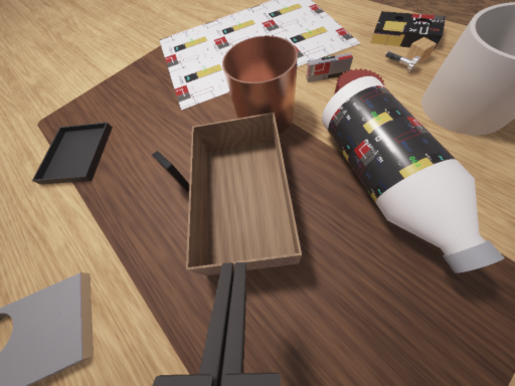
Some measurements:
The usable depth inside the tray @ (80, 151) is 0.3 in.
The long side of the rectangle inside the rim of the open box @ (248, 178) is 5.8 in.
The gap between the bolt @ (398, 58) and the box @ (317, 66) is 2.2 in.
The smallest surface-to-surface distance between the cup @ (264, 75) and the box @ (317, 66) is 1.9 in.
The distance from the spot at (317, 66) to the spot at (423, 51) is 5.6 in.
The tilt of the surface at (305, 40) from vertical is 90 deg.
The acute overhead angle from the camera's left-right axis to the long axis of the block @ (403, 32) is 24 deg.
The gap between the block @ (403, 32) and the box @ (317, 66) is 3.0 in.
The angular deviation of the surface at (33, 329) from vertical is 90 deg.
